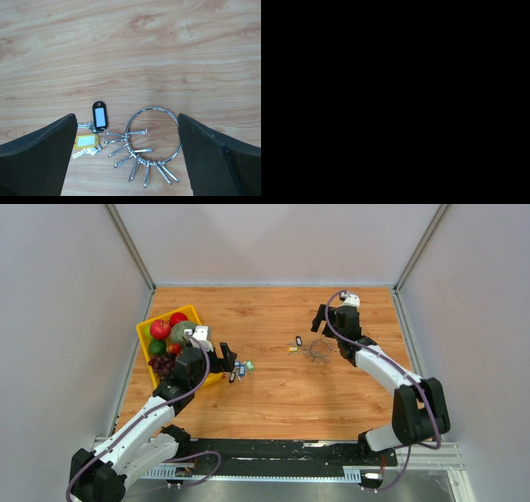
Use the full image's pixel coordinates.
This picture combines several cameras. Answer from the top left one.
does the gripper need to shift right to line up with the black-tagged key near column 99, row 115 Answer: No
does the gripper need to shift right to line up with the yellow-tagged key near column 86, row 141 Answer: No
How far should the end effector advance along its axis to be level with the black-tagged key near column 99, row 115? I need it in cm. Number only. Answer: 7.3
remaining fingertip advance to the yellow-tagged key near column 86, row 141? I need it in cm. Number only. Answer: 4.3
